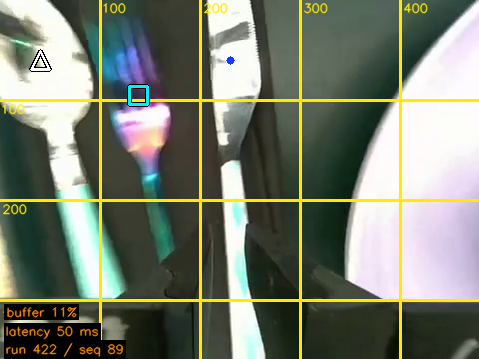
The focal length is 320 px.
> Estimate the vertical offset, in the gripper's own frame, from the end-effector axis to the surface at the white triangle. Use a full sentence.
To line the gripper up with the surface at the white triangle in its own frame, it must move 5.8 cm up.
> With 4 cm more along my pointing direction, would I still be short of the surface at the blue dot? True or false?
true
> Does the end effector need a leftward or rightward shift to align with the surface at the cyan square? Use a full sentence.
From the hand's current position, the surface at the cyan square is to the left.
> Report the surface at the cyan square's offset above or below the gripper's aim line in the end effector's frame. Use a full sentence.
From the hand camera's perspective, the surface at the cyan square is offset from the gripper centerline by 4.3 cm up.
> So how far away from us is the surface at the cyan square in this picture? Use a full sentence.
The depth of the surface at the cyan square is 14.4 cm.
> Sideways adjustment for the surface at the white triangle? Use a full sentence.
Taken left-right from the claw, the surface at the white triangle is located 8.1 cm left.
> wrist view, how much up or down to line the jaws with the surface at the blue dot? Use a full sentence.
In the eye-in-hand camera, the up/down gap between the gripper's aim and the surface at the blue dot is 5.7 cm up.
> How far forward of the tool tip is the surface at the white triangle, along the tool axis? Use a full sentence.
The approach-axis offset between the TCP and the surface at the white triangle is 5.4 cm.
